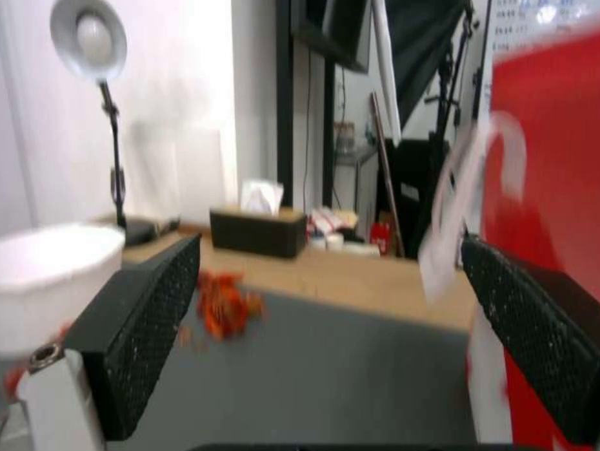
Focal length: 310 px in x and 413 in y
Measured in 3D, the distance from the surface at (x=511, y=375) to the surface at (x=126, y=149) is 108.4 cm.
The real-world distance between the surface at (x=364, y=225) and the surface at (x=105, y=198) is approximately 171.0 cm.
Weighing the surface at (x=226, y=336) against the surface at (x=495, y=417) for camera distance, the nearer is the surface at (x=495, y=417).
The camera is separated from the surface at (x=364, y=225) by 233.7 cm.
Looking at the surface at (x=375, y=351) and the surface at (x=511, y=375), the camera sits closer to the surface at (x=511, y=375).
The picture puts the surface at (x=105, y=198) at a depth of 107.3 cm.
